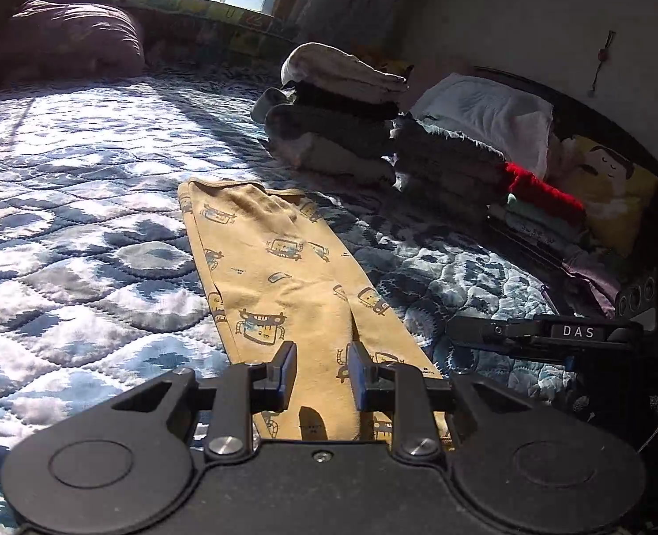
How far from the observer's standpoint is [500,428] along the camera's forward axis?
0.198 ft

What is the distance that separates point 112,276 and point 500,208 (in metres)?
0.63

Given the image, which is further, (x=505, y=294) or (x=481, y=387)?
(x=505, y=294)

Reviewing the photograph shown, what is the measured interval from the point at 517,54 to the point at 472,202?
117.1 centimetres

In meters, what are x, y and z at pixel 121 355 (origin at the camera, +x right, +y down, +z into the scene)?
(-0.113, 0.048, 0.149)

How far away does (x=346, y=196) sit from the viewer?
0.48m

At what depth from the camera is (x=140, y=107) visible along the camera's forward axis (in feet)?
1.90

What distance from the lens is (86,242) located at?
7.84 inches

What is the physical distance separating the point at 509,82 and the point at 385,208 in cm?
122.7

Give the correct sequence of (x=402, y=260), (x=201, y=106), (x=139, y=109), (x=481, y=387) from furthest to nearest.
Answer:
(x=201, y=106)
(x=139, y=109)
(x=402, y=260)
(x=481, y=387)

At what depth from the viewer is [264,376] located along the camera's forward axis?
0.10 meters

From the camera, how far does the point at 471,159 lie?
0.59 metres

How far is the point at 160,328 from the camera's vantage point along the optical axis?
175 millimetres

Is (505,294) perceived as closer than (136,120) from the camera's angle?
Yes

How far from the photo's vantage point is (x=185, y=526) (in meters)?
0.04

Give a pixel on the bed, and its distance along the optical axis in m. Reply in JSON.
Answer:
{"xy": [79, 235], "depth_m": 0.201}

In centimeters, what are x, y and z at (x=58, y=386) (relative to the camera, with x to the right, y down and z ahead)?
(-13.6, 5.9, 11.5)

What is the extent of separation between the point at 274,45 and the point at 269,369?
188.4 cm
